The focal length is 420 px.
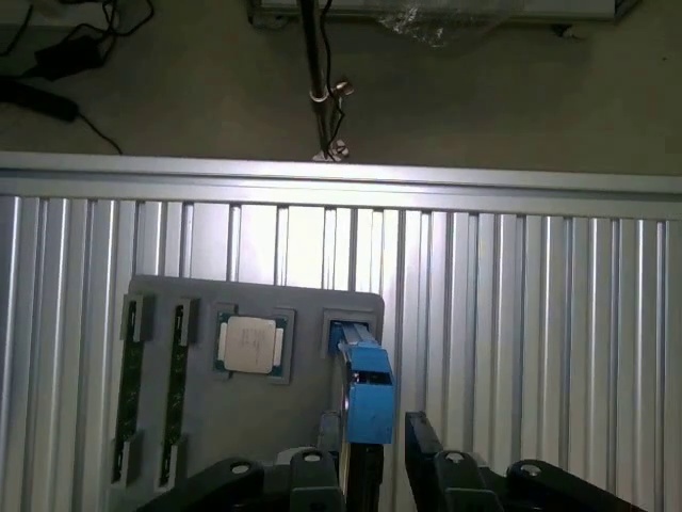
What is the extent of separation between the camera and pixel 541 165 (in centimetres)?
118.0

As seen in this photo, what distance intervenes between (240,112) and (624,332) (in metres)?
1.092

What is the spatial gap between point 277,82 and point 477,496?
125.1 cm

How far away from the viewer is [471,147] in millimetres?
1173

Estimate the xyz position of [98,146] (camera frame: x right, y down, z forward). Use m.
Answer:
(-0.679, -0.321, 1.167)

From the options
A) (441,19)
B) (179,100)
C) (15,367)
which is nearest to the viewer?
(15,367)

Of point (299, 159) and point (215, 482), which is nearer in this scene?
point (215, 482)

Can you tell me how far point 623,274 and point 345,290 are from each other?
0.235 meters

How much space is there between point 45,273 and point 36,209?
5.4 cm

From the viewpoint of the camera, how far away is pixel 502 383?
0.343 metres

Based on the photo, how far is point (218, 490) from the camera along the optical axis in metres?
0.084

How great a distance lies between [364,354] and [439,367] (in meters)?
0.180

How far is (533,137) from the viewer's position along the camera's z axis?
1.184 metres

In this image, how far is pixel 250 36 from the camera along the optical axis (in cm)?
119.4

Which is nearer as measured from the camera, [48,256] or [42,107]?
[48,256]

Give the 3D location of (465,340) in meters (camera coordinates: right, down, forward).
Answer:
(0.103, 0.066, 0.344)

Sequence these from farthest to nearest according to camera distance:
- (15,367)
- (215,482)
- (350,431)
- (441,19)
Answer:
(441,19)
(15,367)
(350,431)
(215,482)

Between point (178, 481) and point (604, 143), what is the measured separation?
4.404ft

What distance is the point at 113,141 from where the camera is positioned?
45.97 inches

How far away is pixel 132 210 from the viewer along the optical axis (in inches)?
13.54

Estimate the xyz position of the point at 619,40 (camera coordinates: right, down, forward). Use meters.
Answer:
(0.823, -0.650, 1.221)

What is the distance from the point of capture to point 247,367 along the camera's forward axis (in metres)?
0.320

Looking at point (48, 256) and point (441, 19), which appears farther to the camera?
point (441, 19)
